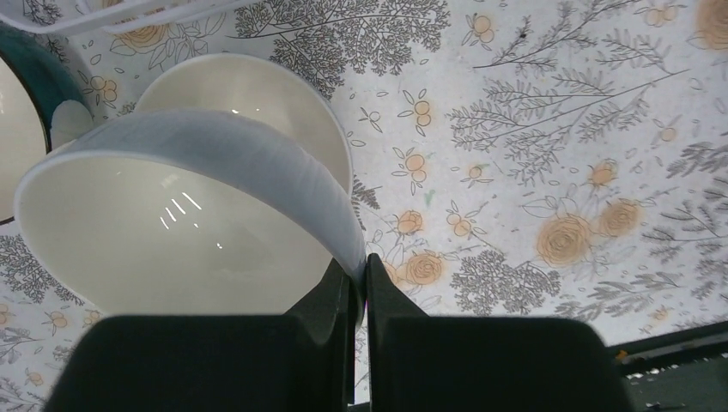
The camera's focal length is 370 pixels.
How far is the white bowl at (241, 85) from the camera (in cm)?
23.0
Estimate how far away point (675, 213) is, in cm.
26.8
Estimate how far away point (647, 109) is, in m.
0.24
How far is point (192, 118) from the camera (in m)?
0.11
